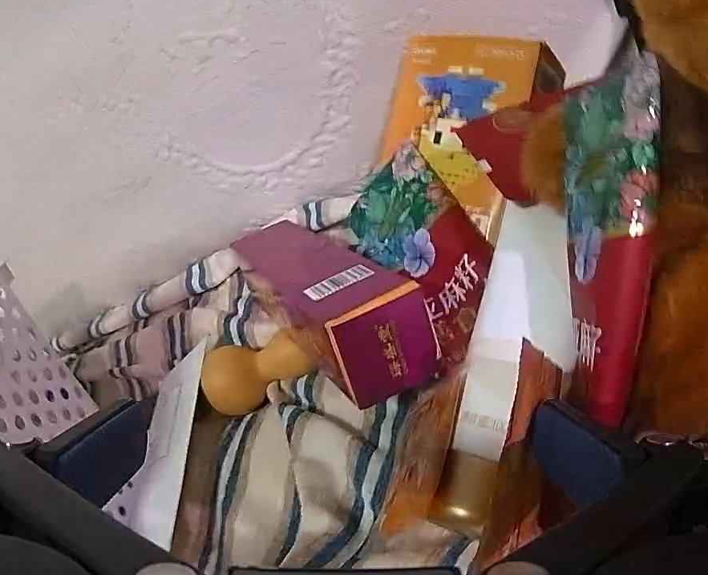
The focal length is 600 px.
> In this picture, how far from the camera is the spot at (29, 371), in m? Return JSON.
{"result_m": 0.313}
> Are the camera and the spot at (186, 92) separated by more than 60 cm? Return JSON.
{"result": false}
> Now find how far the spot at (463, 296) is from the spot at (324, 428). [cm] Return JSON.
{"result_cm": 9.3}
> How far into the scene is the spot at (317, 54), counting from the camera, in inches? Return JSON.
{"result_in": 14.2}
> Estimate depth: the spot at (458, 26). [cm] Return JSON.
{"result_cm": 33.5}
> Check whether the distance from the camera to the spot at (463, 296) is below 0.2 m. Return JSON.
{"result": false}
